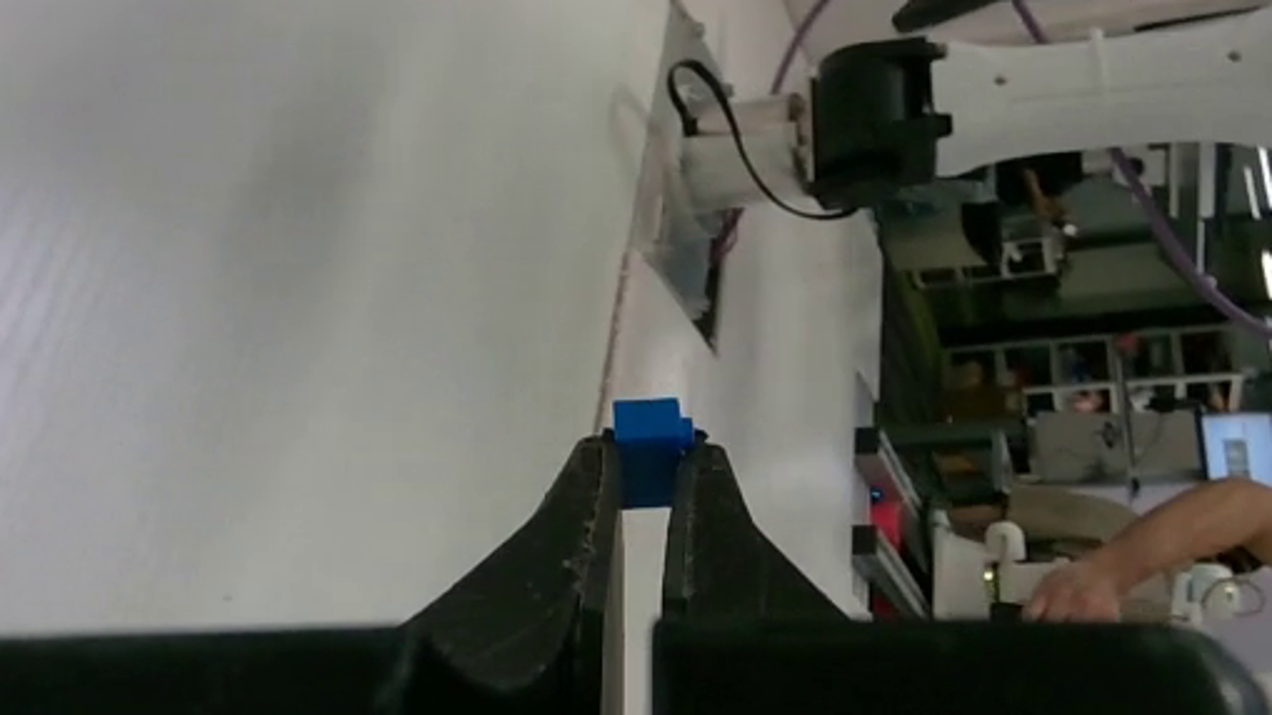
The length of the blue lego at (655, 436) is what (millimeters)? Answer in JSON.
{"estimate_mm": 15}

